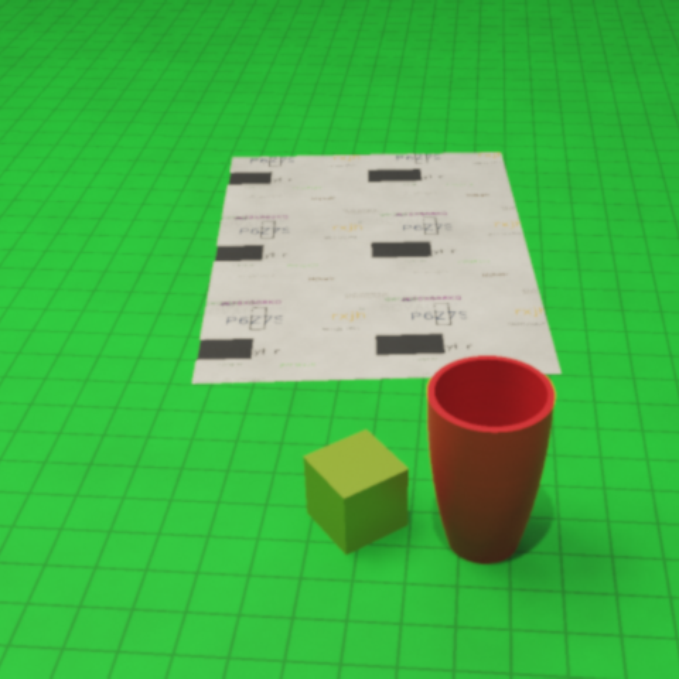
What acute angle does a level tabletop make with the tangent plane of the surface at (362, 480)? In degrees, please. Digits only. 1
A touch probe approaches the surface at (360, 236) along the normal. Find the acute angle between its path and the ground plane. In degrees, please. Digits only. 90
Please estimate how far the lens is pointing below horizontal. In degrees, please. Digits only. 34
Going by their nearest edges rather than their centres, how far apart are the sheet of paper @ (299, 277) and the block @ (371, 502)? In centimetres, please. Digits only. 9.1
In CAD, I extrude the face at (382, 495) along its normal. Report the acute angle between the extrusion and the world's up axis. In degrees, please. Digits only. 90
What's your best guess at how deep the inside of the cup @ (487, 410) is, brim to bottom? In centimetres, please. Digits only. 8.3
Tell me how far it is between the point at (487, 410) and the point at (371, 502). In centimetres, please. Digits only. 6.8
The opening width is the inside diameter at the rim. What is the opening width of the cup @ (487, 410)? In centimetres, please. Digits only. 4.9
